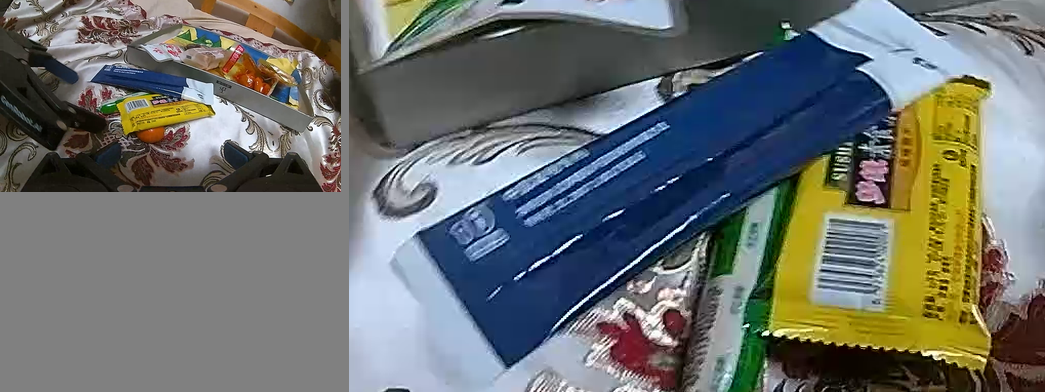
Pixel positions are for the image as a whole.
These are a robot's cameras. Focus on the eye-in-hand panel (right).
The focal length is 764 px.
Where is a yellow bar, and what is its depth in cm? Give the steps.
Position in the image: (895, 240)
Opposite edges: (794, 198), (983, 226)
Apparent span = √((983 − 794)² + (226 − 198)²) = 191 px
Actual span ≈ 4.8 cm
Distance from the camera = focal length × actual span / apparent span = 764 × 4.8 / 191 = 19.2 cm
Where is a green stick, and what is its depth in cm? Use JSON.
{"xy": [732, 312], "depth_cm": 17.5}
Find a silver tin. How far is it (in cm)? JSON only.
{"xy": [762, 14], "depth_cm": 24.2}
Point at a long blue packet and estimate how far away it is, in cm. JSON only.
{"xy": [659, 179], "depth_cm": 18.6}
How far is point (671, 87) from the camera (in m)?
0.243
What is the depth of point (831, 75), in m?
0.208
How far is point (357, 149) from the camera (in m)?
0.212
